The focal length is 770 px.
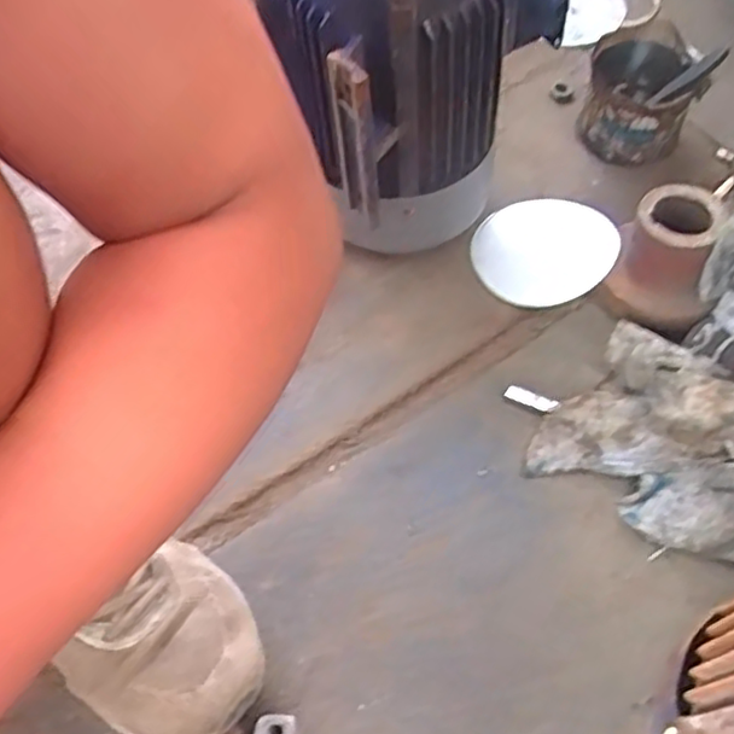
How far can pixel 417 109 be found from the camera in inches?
22.18

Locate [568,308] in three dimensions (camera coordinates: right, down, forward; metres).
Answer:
(0.177, -0.052, 0.670)

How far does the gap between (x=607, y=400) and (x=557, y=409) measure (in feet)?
0.139

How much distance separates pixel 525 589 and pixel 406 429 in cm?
15.7

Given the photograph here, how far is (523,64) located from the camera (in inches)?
32.14

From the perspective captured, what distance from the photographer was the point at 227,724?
46.9 cm

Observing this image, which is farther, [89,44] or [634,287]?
[634,287]

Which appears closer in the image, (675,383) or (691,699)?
(691,699)

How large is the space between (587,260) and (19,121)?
527mm

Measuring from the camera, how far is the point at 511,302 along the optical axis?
68.5cm

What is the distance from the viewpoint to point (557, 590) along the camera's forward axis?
564 mm

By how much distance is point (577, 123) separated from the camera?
0.766m

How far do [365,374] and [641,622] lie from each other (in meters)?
0.291

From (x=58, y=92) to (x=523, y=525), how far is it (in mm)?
461

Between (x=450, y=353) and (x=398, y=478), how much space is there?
0.404 ft

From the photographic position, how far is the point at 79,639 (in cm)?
47.0

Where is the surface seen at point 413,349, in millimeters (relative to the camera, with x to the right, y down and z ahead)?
(40, -15, 661)

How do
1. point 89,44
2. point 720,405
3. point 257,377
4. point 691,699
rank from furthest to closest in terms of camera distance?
point 720,405 > point 691,699 > point 257,377 > point 89,44

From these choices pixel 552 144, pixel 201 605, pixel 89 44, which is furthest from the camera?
pixel 552 144

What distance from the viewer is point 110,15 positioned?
22.8 centimetres

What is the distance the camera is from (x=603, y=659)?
0.536m

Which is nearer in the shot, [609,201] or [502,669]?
[502,669]

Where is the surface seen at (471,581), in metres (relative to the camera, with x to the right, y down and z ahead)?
(0.079, 0.163, 0.572)
